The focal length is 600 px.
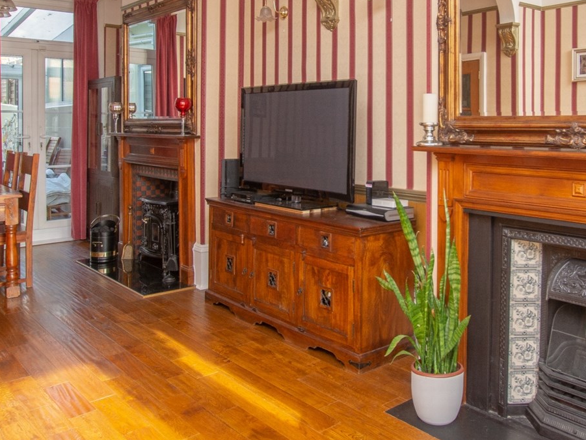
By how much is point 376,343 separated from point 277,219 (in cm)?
96

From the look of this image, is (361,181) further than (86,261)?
No

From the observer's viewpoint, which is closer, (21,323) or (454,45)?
(454,45)

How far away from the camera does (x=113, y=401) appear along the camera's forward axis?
9.79 ft

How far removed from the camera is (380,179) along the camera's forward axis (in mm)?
3571

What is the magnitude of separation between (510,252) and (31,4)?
5.93 metres

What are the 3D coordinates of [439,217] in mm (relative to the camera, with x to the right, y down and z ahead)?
(704, -18, 2779)

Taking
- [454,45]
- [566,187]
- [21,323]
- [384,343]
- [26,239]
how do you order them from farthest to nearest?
[26,239] → [21,323] → [384,343] → [454,45] → [566,187]

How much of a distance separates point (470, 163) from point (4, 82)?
581 cm

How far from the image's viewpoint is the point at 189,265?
16.6 ft

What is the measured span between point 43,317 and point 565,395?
332 cm

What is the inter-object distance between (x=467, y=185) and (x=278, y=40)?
240 cm

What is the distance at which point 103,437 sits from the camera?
2.66m

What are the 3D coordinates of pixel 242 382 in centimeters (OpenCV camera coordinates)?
(-23, 79, 312)

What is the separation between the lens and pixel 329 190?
11.9 feet

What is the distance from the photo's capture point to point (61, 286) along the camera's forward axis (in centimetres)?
511

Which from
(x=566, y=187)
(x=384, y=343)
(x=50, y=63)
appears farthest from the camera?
(x=50, y=63)

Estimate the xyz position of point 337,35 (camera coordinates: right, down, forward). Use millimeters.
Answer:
(305, -1234, 3899)

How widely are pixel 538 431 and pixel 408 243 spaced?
3.32 feet

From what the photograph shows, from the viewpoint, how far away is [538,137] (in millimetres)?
2277

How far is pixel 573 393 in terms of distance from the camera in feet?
7.85

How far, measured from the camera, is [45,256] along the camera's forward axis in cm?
631

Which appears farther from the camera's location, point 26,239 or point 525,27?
point 26,239
